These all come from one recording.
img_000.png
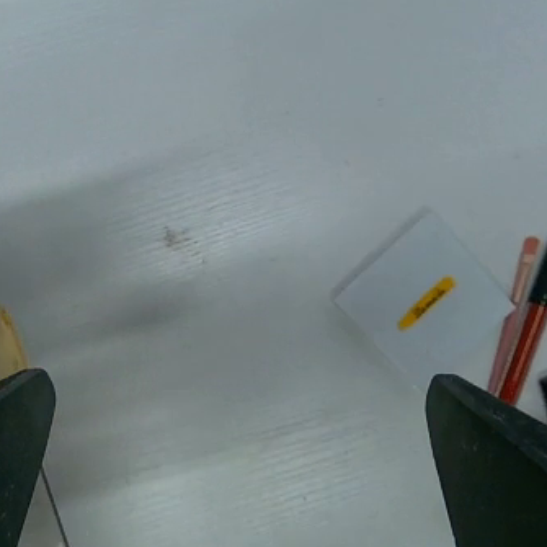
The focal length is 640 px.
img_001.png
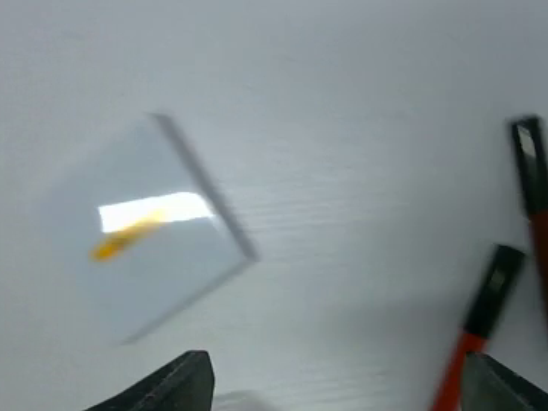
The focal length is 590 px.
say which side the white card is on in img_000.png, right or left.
right
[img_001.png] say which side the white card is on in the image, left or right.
left
